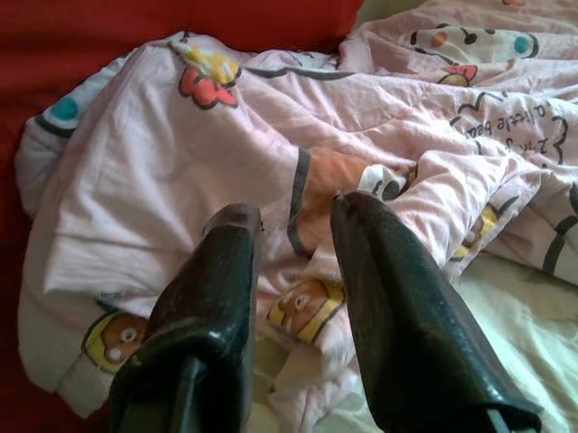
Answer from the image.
From the viewpoint of this photo, point (x=453, y=129) is 419 mm away.
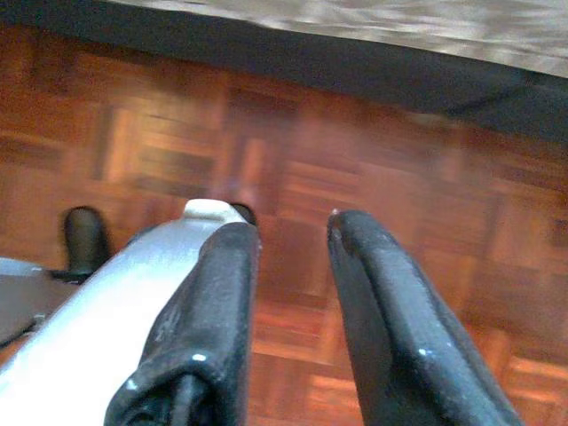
From the viewpoint of this photo, point (x=224, y=280) is 64 mm away.
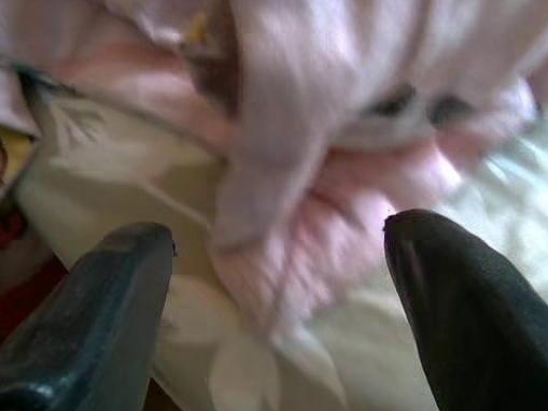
From the viewpoint of this photo, point (x=447, y=129) is 153 mm away.
